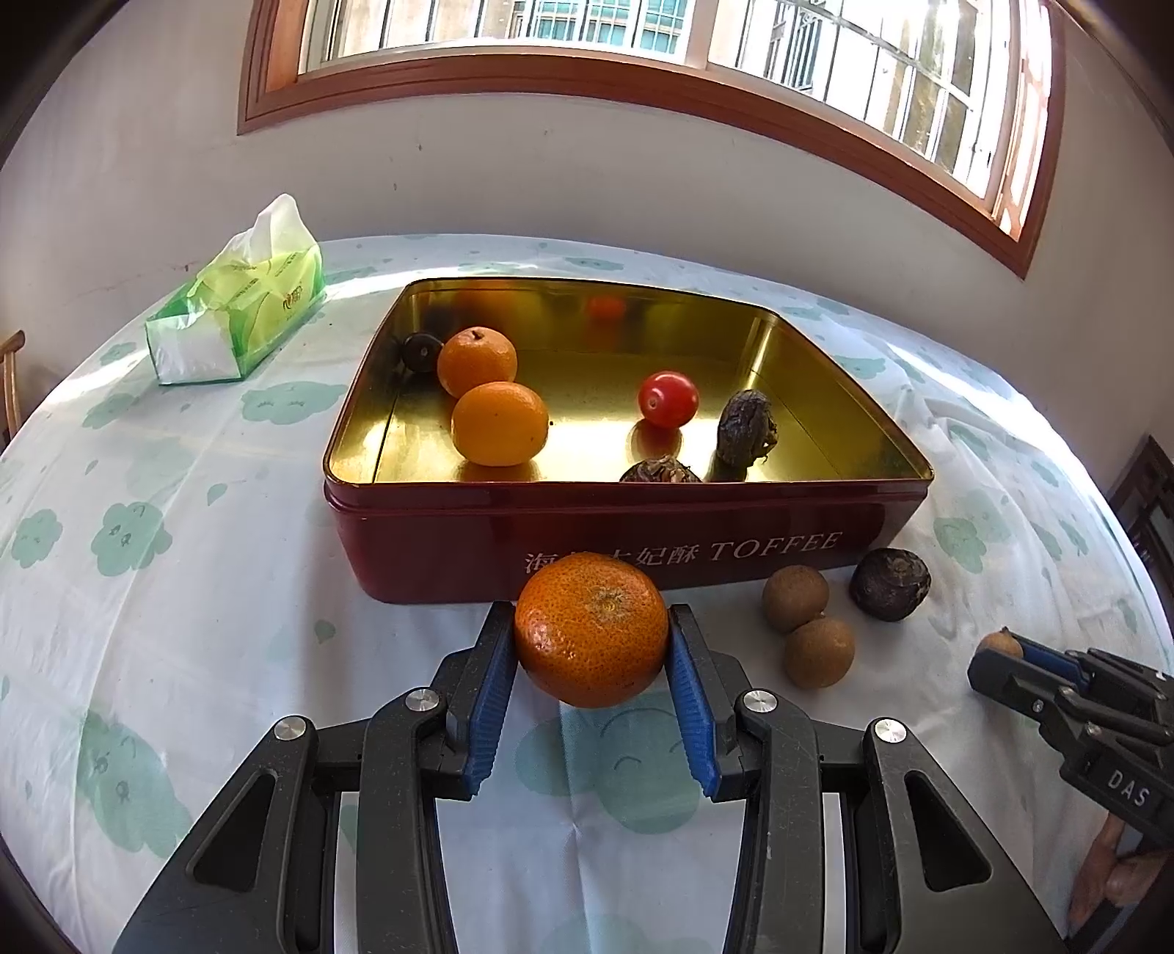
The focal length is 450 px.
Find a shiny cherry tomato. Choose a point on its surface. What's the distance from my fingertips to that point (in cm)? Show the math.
Where the fingertips would meet: at (588, 615), depth ≈ 13.1 cm
Shiny cherry tomato: at (666, 398), depth ≈ 21.4 cm
Ahead = object depth − fingertip depth = 21.4 − 13.1 = 8.3 cm
Right of the fingertips ≈ 3.8 cm
Down from the fingertips ≈ -8.3 cm
Distance = √(ahead² + right² + down²) = √(8.3² + 3.8² + (-8.3)²) = 12.3 cm
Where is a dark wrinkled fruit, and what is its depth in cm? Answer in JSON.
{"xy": [890, 581], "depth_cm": 15.0}
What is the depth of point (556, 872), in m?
0.09
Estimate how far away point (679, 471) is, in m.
0.16
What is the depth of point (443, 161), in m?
0.51
